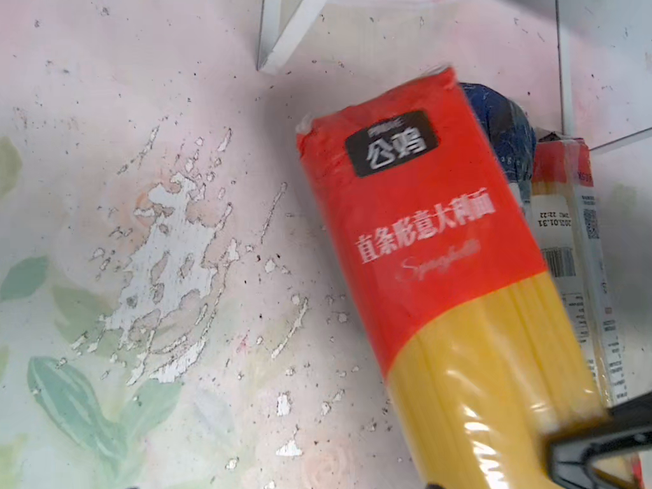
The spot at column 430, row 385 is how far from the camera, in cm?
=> 18.2
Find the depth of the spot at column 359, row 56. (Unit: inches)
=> 12.4
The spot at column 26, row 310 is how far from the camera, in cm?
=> 19.8
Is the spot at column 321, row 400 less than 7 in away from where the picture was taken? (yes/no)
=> no
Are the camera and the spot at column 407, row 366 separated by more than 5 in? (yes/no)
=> yes
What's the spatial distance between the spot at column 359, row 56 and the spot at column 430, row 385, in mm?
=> 225
